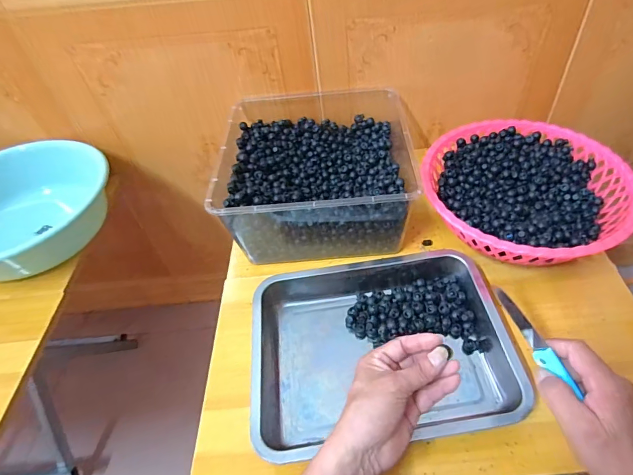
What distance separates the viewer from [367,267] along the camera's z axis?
2.067 feet

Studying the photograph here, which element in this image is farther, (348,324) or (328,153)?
(328,153)

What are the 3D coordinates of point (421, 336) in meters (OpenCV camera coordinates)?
(0.108, 0.102, 0.397)

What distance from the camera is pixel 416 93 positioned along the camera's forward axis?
0.72 m

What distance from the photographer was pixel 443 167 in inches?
25.55

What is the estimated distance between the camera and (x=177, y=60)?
684mm

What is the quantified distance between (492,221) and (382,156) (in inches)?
8.84

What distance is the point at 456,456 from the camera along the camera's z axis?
43.1cm

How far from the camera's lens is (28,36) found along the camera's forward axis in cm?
65.5

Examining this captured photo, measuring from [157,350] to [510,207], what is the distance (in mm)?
954

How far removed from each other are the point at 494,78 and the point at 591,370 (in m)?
0.57

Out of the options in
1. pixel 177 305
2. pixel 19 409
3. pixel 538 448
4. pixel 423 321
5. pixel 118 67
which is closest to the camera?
pixel 538 448

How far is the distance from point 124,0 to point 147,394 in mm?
893

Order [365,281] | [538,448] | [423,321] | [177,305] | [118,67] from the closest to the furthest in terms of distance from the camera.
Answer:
1. [538,448]
2. [423,321]
3. [365,281]
4. [118,67]
5. [177,305]

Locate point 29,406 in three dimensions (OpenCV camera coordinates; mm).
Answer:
(-560, 332, 826)

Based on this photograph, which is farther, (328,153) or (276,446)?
(328,153)

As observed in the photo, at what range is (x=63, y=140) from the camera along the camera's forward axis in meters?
0.76

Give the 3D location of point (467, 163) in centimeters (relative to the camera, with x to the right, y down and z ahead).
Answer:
(25.0, -12.2, 63.1)

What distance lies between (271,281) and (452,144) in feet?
1.25

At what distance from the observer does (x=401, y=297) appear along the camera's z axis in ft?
1.80

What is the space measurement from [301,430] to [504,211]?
408mm

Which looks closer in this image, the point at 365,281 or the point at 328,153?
the point at 365,281

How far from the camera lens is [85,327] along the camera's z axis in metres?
0.95
